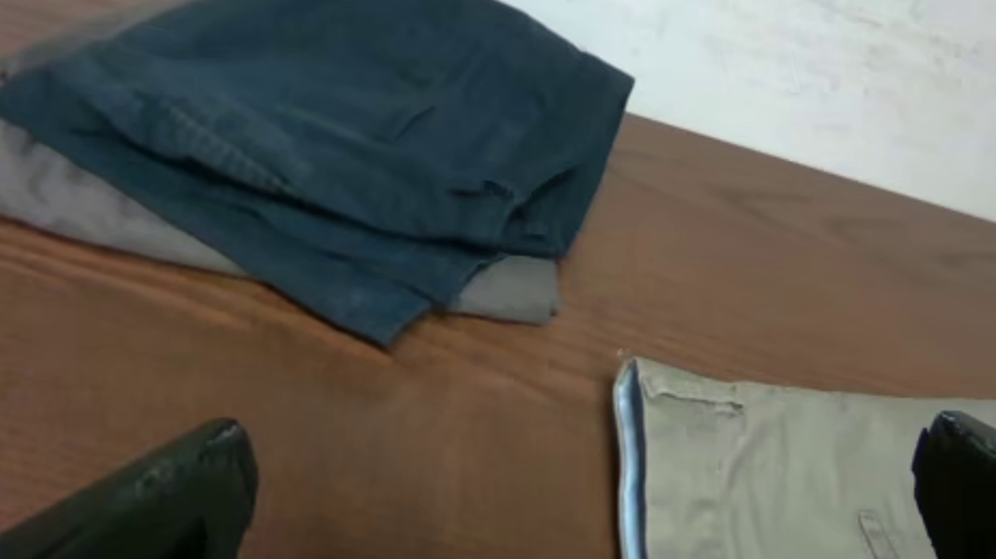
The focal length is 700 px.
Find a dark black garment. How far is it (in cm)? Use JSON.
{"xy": [347, 117], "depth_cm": 39.4}
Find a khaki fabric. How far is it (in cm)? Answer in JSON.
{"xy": [777, 463], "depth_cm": 32.0}
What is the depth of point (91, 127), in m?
0.33
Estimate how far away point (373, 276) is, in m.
0.32
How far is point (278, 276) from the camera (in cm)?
31.0
